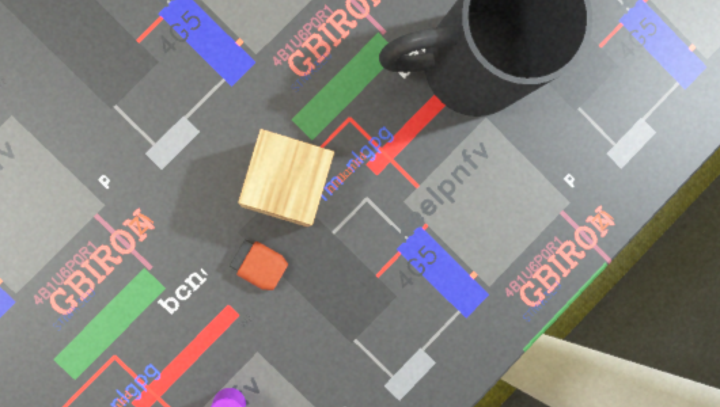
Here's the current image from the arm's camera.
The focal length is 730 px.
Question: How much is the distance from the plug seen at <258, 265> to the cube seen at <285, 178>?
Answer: Estimated: 61 millimetres.

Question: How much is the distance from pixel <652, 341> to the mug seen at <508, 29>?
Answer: Estimated: 738 millimetres.

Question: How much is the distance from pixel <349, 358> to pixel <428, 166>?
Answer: Estimated: 132 millimetres.

